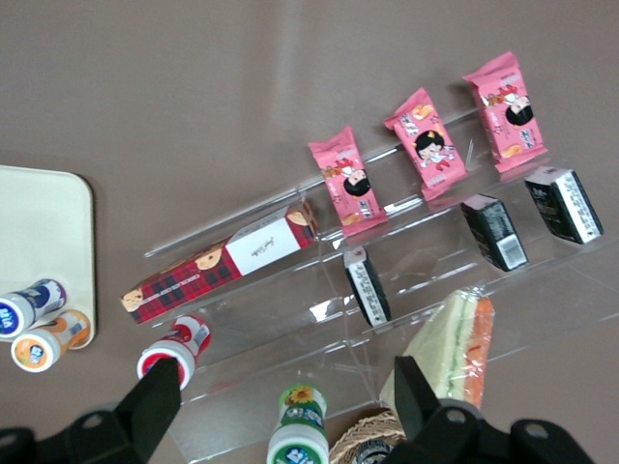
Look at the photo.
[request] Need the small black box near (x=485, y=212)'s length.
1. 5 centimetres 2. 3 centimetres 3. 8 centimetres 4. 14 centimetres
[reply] 3
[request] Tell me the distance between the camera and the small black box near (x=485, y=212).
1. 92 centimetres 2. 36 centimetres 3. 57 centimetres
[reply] 2
